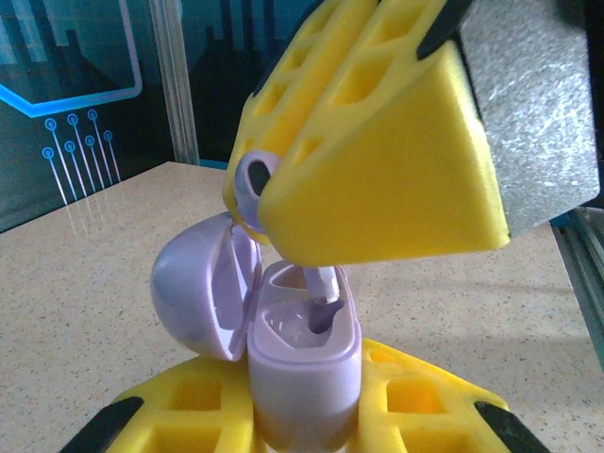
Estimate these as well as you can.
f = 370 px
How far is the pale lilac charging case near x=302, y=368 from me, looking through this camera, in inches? 2.2 inches from the camera.
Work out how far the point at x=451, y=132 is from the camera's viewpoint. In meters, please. I'd say 0.050 meters.
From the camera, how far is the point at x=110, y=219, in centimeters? Estimated at 54.4 centimeters.
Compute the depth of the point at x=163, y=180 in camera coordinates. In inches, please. It's roughly 26.8 inches from the lens.
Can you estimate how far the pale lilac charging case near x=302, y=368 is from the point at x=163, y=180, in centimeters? Close to 68.4 centimeters.
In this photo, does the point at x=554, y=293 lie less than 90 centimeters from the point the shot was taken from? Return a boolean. true
